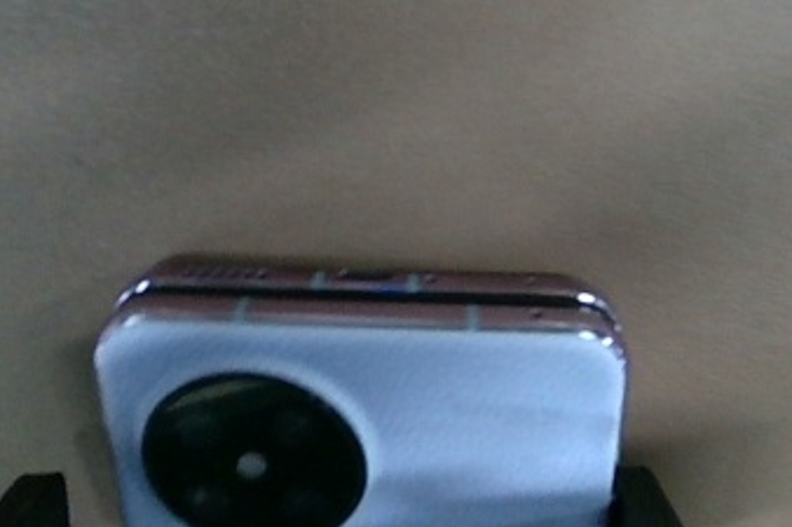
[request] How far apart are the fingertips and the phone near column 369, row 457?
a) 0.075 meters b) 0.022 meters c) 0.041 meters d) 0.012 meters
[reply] c
